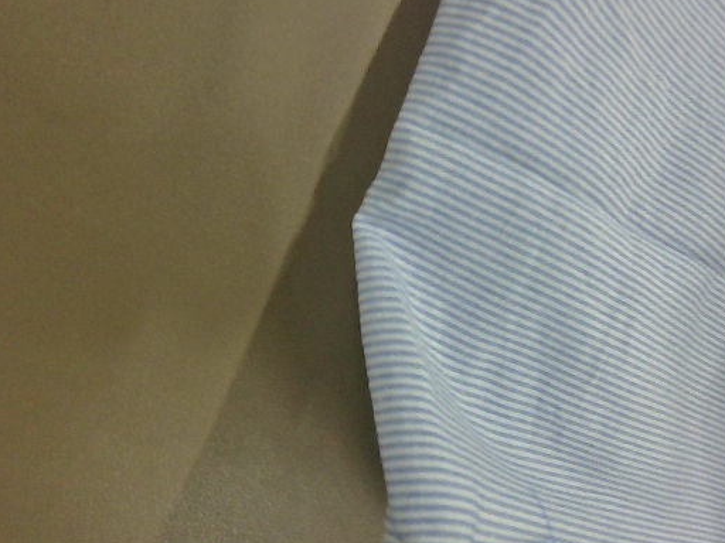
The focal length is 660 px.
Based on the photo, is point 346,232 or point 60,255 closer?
point 60,255

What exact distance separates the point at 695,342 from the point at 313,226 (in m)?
0.147

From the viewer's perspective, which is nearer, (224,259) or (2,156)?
(2,156)

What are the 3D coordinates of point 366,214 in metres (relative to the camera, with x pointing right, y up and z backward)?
(0.001, 0.015, -0.171)

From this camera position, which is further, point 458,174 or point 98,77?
point 458,174

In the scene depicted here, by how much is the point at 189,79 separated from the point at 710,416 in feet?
0.703

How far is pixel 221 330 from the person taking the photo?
0.165 meters

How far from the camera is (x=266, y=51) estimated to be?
6.12 inches

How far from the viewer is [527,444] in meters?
0.194

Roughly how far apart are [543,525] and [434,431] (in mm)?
69

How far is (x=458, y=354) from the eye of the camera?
18.4 centimetres

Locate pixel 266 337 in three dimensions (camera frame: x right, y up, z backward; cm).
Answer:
(-2.4, -1.7, -17.0)

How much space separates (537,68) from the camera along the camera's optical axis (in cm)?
17.5

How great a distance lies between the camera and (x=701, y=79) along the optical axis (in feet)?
0.687

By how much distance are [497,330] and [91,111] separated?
0.388ft

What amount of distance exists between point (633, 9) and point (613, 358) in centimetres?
10.5

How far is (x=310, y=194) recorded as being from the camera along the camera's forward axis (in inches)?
6.58

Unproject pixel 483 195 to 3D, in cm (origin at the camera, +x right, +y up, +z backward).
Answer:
(3.3, 2.0, -17.6)

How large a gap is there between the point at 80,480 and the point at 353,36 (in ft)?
0.411

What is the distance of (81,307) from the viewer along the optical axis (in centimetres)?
15.0

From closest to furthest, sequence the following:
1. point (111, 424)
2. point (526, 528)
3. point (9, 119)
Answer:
point (9, 119)
point (111, 424)
point (526, 528)

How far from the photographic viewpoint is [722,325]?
9.20 inches

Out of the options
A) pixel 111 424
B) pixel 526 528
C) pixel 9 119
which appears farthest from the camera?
pixel 526 528
